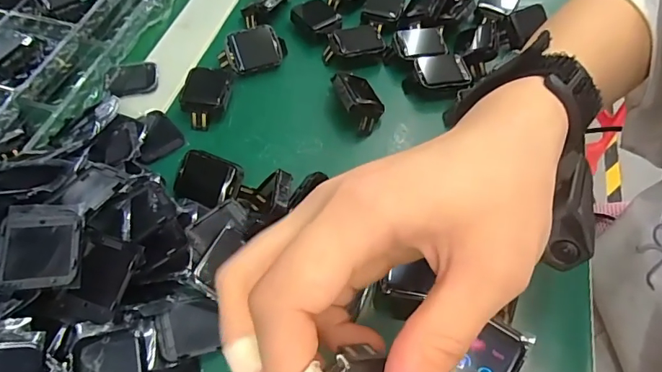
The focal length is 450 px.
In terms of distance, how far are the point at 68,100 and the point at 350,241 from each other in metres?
0.305

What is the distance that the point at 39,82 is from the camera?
1.062 feet

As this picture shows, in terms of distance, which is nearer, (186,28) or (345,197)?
(345,197)

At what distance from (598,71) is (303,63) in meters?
0.209

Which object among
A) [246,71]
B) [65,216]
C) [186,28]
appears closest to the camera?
[65,216]

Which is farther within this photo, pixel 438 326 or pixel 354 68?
pixel 354 68

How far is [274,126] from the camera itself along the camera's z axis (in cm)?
32.5

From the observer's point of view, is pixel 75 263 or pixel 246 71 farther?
pixel 246 71

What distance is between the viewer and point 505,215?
134 millimetres

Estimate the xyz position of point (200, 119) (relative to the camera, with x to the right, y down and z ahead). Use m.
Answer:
(-0.092, -0.047, 0.316)

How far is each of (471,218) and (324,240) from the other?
4.4cm

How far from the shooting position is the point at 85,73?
0.353 meters

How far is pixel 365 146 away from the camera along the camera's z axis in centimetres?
32.0

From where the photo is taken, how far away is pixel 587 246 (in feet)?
0.628

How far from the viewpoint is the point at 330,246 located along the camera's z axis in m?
0.125

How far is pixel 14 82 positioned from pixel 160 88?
100 mm

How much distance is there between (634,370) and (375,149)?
0.222m

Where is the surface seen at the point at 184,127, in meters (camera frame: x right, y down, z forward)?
(-0.104, -0.041, 0.318)

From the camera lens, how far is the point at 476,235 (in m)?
0.132

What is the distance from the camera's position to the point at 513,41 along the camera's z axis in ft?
1.212

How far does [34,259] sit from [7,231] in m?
0.018

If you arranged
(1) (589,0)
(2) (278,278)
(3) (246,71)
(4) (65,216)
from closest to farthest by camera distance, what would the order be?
1. (2) (278,278)
2. (4) (65,216)
3. (1) (589,0)
4. (3) (246,71)

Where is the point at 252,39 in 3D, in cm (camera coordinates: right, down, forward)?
(-6.0, -11.3, 34.6)
